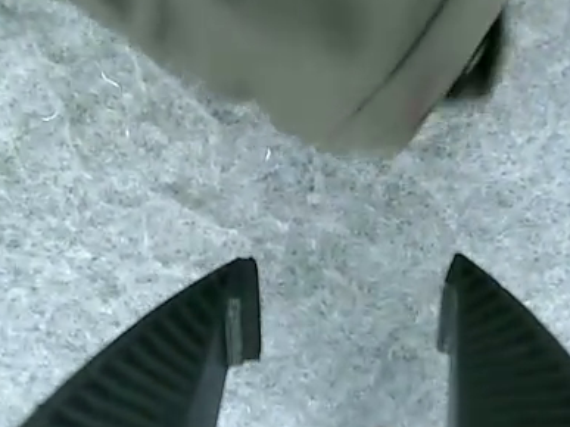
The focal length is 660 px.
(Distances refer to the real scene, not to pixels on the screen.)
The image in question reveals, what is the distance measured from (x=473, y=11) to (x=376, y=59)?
0.025 meters

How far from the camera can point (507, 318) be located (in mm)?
110

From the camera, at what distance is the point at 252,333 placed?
4.97 inches

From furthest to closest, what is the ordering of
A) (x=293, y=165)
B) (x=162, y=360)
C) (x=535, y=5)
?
(x=293, y=165)
(x=535, y=5)
(x=162, y=360)

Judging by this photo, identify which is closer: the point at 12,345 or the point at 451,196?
the point at 451,196

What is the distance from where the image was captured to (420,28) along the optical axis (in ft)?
0.506

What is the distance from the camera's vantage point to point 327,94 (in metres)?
0.164

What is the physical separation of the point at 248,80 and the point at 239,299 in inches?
2.53

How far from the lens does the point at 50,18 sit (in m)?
0.154

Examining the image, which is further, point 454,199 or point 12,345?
point 12,345

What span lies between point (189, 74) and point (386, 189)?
6.4 centimetres

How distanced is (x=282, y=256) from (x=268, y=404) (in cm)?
6.4

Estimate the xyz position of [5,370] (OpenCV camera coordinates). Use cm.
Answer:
(-9.1, 5.1, 22.2)

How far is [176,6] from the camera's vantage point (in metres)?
0.152

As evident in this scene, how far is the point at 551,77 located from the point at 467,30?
1.13 inches

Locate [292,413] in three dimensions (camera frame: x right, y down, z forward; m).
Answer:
(0.003, 0.070, 0.238)

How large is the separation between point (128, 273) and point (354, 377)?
86mm

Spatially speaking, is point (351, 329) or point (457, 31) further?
point (351, 329)

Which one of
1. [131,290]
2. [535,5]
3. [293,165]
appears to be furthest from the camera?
[131,290]

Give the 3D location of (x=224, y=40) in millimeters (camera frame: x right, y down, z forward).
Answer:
(-14, -41, 157)

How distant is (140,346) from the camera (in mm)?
106

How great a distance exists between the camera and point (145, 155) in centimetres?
17.7

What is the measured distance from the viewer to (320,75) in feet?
0.529
